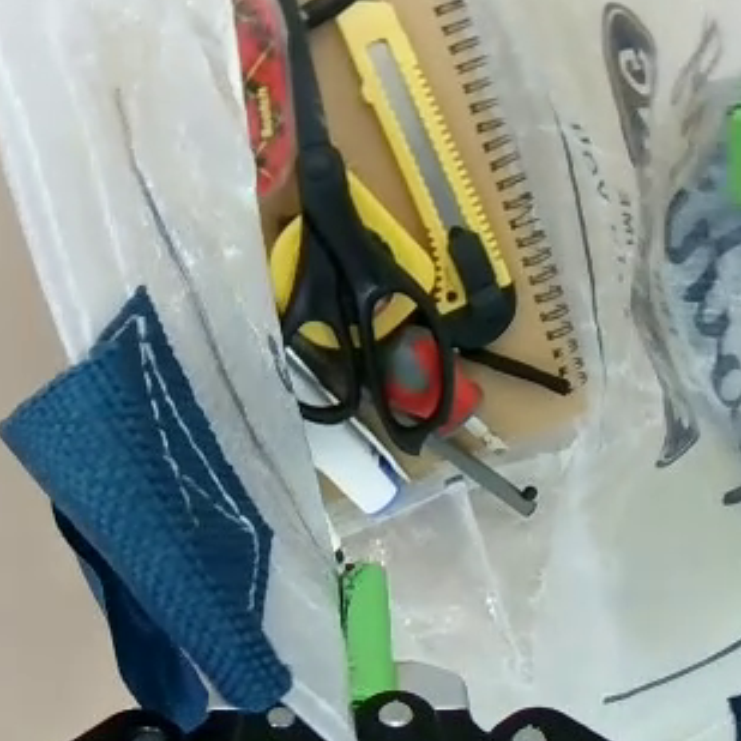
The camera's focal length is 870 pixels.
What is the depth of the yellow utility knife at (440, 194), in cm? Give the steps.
Real size ~ 14.5 cm
Opposite edges: (371, 0), (492, 341)
Apparent size = sqrt((492 - 371)**2 + (341 - 0)**2) = 362 px
Distance from the camera = focal length * real size / apparent size = 870 * 14.5 / 362 = 34.8 cm
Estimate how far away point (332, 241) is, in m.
0.327
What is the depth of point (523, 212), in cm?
34.2
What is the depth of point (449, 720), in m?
0.109
